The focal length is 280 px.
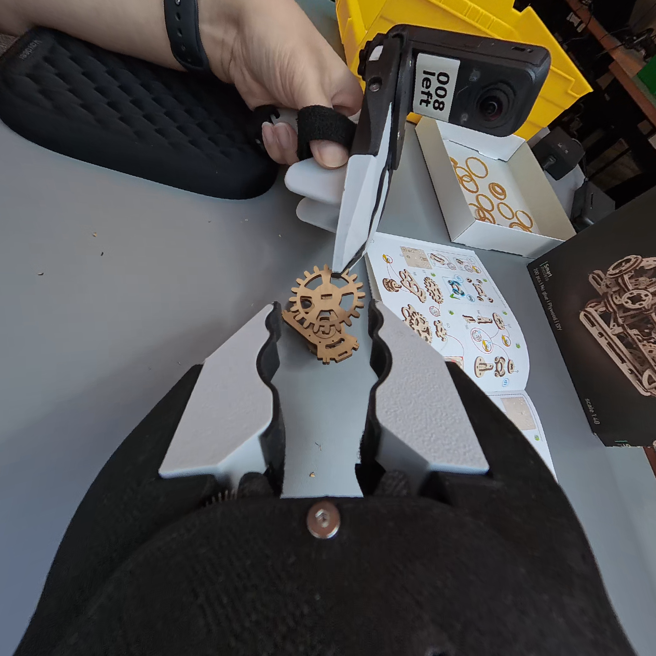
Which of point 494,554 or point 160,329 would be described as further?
point 160,329

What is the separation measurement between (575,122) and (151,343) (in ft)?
8.96

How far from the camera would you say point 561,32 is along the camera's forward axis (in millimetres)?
1779

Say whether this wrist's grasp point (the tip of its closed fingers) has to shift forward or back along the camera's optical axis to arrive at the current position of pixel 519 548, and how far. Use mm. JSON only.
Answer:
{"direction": "back", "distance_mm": 103}

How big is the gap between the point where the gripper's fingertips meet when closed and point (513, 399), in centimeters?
19.4

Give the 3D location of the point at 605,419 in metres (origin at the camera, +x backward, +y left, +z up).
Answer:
(-0.249, -0.251, -0.083)

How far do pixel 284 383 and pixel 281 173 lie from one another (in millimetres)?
190

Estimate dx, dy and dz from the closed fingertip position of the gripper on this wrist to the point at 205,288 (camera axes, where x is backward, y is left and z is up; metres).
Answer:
(-0.030, 0.080, 0.013)

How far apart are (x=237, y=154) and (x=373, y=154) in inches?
4.78

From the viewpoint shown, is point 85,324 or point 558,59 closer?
point 85,324

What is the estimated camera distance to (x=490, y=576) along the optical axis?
0.04 metres

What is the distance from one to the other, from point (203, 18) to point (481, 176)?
349mm

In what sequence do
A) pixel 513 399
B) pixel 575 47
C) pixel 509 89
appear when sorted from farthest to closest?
pixel 575 47 → pixel 513 399 → pixel 509 89

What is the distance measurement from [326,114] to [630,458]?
39.2cm

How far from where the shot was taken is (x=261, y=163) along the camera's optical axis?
22.2 centimetres

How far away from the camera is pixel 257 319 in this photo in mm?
116

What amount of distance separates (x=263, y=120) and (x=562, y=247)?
0.32m

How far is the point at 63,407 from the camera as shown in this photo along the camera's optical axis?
5.34 inches

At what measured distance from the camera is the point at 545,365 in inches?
10.69

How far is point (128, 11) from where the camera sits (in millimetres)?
181

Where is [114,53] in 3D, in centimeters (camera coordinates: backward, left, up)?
(-20.8, 16.2, 20.8)

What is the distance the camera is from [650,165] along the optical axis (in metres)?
1.33

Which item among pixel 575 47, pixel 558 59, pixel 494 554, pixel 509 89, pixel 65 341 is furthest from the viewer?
pixel 575 47

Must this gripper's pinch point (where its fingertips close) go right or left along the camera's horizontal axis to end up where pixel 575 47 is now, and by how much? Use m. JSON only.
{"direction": "right", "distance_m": 1.454}

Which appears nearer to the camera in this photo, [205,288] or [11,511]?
[11,511]

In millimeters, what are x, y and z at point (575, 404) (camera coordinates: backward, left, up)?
(-264, -237, -73)

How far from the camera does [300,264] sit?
0.22m
